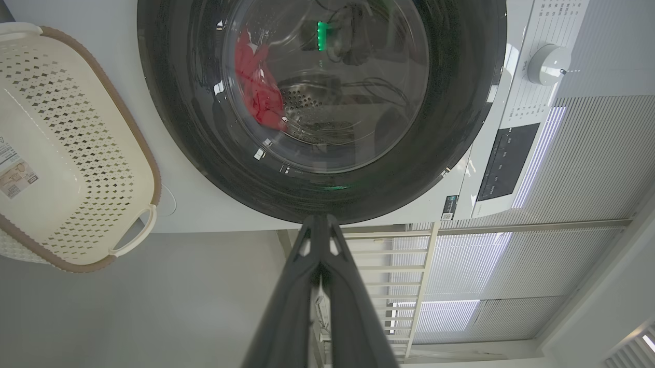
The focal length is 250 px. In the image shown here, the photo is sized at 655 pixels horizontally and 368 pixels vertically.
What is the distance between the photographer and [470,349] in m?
3.11

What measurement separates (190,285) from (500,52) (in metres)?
0.93

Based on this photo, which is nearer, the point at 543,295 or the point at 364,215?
the point at 364,215

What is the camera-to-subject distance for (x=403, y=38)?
0.38 m

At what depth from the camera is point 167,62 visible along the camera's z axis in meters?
0.35

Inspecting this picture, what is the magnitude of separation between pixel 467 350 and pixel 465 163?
3771mm

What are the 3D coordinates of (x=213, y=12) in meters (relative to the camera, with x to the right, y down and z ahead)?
(-0.153, -0.231, 0.343)

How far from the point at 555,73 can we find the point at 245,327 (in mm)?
1323

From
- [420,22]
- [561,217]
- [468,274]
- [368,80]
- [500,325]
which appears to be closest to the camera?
[420,22]

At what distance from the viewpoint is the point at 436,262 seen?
7.339ft

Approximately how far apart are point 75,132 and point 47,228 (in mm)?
169

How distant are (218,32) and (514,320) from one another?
381.7 cm

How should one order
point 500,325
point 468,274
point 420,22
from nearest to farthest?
1. point 420,22
2. point 468,274
3. point 500,325

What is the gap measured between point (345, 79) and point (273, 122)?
15.3 centimetres

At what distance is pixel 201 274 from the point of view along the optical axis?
0.83 metres

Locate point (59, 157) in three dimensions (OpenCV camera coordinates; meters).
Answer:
(-0.474, -0.047, 0.428)

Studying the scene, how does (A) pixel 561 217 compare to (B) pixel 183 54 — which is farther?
(A) pixel 561 217

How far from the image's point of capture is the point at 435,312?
107.16 inches

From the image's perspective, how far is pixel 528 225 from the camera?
1972 mm

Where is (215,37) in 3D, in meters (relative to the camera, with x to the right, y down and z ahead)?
(-0.162, -0.214, 0.372)

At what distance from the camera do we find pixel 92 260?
0.34m

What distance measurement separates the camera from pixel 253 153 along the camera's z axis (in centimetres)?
44.3

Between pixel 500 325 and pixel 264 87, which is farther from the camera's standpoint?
pixel 500 325
